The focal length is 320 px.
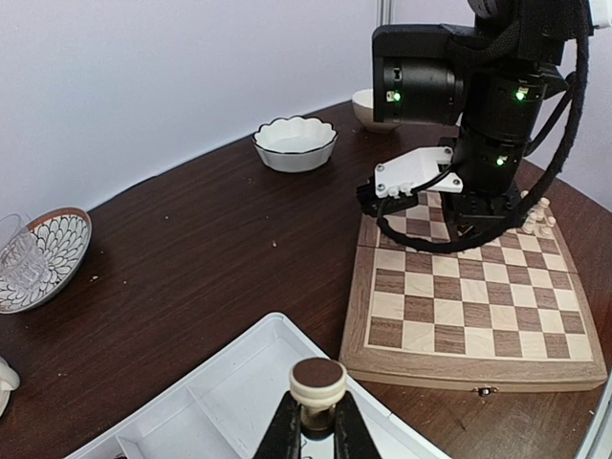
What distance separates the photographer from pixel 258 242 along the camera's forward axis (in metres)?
0.40

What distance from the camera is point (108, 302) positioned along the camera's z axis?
1.097 feet

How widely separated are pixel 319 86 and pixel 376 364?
0.64 meters

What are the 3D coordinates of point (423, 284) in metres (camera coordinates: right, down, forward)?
(0.111, 0.046, 0.315)

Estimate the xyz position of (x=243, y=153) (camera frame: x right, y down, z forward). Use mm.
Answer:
(-131, -157, 565)

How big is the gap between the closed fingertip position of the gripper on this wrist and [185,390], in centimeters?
19.4

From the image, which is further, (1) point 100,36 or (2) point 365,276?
(1) point 100,36

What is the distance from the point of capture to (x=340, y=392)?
0.267 feet

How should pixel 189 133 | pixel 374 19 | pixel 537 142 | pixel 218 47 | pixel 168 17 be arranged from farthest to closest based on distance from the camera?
pixel 374 19
pixel 189 133
pixel 218 47
pixel 168 17
pixel 537 142

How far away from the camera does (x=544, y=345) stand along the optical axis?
0.826ft

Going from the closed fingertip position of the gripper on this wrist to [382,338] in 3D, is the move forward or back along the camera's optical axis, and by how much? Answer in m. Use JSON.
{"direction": "forward", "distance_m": 0.183}

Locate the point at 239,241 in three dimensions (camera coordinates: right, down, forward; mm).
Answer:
(-96, 3, 403)

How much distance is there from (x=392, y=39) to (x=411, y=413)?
0.29 meters

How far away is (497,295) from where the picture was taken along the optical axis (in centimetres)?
29.9

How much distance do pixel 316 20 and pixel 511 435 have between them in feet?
2.53

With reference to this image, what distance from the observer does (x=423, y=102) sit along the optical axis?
0.18 metres

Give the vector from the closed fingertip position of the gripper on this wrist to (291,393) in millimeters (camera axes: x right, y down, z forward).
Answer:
(-8, -9, -10)

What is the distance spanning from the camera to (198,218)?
1.435 feet

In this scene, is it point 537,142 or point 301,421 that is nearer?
point 301,421

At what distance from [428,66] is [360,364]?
234 millimetres

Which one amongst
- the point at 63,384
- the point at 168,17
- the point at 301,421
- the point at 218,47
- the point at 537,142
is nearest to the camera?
the point at 301,421

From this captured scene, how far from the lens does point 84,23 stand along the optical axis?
0.33 m

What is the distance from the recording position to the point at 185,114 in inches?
20.84

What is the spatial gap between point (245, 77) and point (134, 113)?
226 millimetres

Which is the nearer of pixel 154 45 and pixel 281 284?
pixel 281 284

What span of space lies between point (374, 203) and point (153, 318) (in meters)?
0.26

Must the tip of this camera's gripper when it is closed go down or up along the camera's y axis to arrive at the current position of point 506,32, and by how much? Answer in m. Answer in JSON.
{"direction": "up", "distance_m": 0.171}
